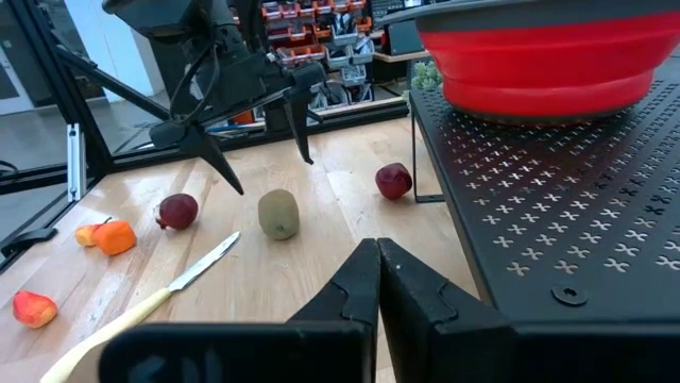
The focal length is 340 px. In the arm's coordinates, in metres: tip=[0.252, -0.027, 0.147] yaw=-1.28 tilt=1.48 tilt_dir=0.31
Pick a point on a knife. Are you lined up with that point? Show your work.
Knife: pixel (60, 368)
Spot straight below the gripper: (380, 299)
Offset right in the picture ≈ -0.253 m
Offset up in the picture ≈ 0.087 m, after correcting for the viewing angle (in raw pixels, the point is below the landing spot)
Picture right, in the arm's axes = (cos(yaw), sin(yaw)) = (cos(-1.28), sin(-1.28)) = (0.287, -0.958)
Picture up, in the arm's axes = (-sin(yaw), cos(yaw)) = (0.958, 0.287)
Move = offset right × picture right + offset up × picture up = -0.253 × (0.287, -0.958) + 0.087 × (0.958, 0.287) = (0.011, 0.267) m
New position = tip + move = (0.252, -0.027) + (0.011, 0.267) = (0.263, 0.240) m
Length of the move = √(0.011² + 0.267²) = 0.267 m
Lined up (within 0.02 m)? 0.267 ≥ 0.02, so no
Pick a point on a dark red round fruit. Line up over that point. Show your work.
Dark red round fruit: pixel (393, 177)
Spot straight below the gripper: (380, 299)
Offset right in the picture ≈ 0.037 m
Offset up in the picture ≈ 0.302 m
Picture right, in the arm's axes = (cos(yaw), sin(yaw)) = (cos(-1.28), sin(-1.28)) = (0.287, -0.958)
Picture up, in the arm's axes = (-sin(yaw), cos(yaw)) = (0.958, 0.287)
Move = offset right × picture right + offset up × picture up = 0.037 × (0.287, -0.958) + 0.302 × (0.958, 0.287) = (0.300, 0.051) m
New position = tip + move = (0.252, -0.027) + (0.300, 0.051) = (0.552, 0.024) m
Length of the move = √(0.300² + 0.051²) = 0.304 m
Lined up to begin with (within 0.02 m)? 0.304 ≥ 0.02, so no
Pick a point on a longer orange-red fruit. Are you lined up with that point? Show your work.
Longer orange-red fruit: pixel (34, 307)
Spot straight below the gripper: (380, 299)
Offset right in the picture ≈ -0.321 m
Offset up in the picture ≈ 0.148 m, after correcting for the viewing angle (in raw pixels, the point is below the landing spot)
Picture right, in the arm's axes = (cos(yaw), sin(yaw)) = (cos(-1.28), sin(-1.28)) = (0.287, -0.958)
Picture up, in the arm's axes = (-sin(yaw), cos(yaw)) = (0.958, 0.287)
Move = offset right × picture right + offset up × picture up = -0.321 × (0.287, -0.958) + 0.148 × (0.958, 0.287) = (0.050, 0.350) m
New position = tip + move = (0.252, -0.027) + (0.050, 0.350) = (0.302, 0.323) m
Length of the move = √(0.050² + 0.350²) = 0.354 m
Lined up (within 0.02 m)? 0.354 ≥ 0.02, so no
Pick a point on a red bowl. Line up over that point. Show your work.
Red bowl: pixel (565, 70)
Spot straight below the gripper: (380, 299)
Offset right in the picture ≈ 0.126 m
Offset up in the picture ≈ 0.120 m
Picture right, in the arm's axes = (cos(yaw), sin(yaw)) = (cos(-1.28), sin(-1.28)) = (0.287, -0.958)
Picture up, in the arm's axes = (-sin(yaw), cos(yaw)) = (0.958, 0.287)
Move = offset right × picture right + offset up × picture up = 0.126 × (0.287, -0.958) + 0.120 × (0.958, 0.287) = (0.151, -0.086) m
New position = tip + move = (0.252, -0.027) + (0.151, -0.086) = (0.403, -0.113) m
Length of the move = √(0.151² + (-0.086)²) = 0.174 m
Lined up to begin with (within 0.02 m)? 0.174 ≥ 0.02, so no
